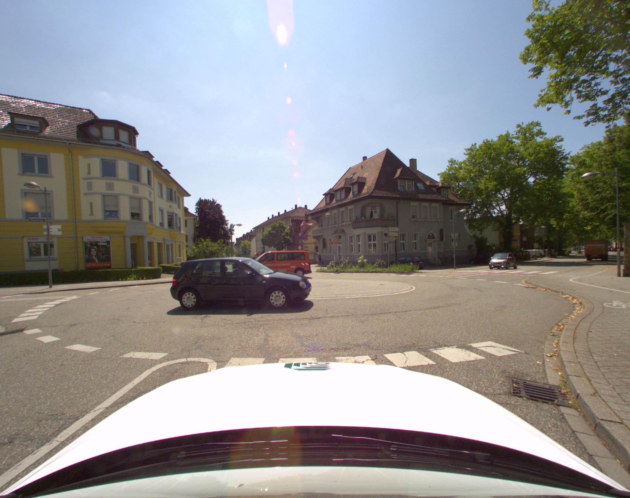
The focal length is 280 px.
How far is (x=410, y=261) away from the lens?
29493mm

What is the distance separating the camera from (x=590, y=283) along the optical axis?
12198mm

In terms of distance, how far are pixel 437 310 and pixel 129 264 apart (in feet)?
83.8

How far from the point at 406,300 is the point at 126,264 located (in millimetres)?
24411

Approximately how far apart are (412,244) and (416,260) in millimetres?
6643

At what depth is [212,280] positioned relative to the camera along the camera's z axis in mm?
7643

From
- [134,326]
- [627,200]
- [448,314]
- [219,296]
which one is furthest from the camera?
[627,200]

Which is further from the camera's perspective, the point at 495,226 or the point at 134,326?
the point at 495,226

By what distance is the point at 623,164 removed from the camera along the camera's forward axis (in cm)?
1654

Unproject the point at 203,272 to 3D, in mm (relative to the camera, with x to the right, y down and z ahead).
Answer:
(-3600, 753, 8817)

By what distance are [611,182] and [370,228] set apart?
18.9 meters

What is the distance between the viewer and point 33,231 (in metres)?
21.0

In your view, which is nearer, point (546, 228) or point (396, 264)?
point (396, 264)

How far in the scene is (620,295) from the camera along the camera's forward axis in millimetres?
9032

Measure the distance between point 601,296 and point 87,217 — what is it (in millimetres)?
31338

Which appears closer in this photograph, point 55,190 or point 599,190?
point 599,190

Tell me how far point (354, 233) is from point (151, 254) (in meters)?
22.7

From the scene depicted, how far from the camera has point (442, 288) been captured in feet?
39.4

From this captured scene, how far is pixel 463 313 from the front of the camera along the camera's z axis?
277 inches

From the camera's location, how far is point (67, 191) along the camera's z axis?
72.7ft

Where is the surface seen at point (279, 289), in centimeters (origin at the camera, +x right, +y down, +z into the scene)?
(-98, 108, 754)

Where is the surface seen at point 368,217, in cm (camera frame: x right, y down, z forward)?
(639, -376, 3440)

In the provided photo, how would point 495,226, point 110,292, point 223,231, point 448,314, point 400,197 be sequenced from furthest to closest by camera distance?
1. point 223,231
2. point 495,226
3. point 400,197
4. point 110,292
5. point 448,314
